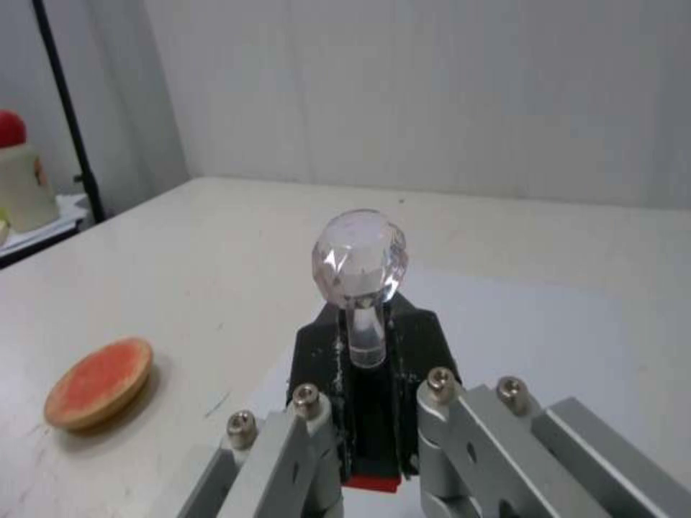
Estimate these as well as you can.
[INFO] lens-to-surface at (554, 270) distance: 10.8 inches
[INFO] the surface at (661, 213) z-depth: 12.0 inches
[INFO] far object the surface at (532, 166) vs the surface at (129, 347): The surface at (532, 166)
